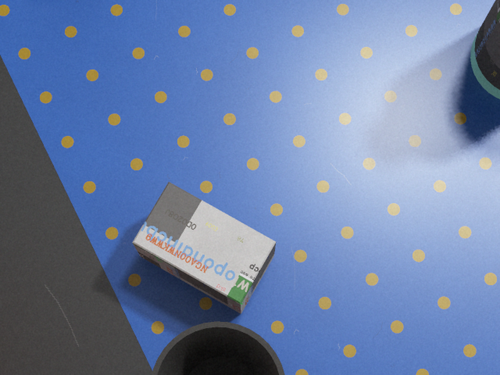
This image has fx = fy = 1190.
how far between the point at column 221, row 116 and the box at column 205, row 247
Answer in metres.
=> 0.107 m
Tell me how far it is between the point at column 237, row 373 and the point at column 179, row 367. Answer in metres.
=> 0.045 m
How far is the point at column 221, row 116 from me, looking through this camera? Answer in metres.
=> 0.744 m
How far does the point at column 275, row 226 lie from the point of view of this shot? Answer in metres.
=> 0.729 m
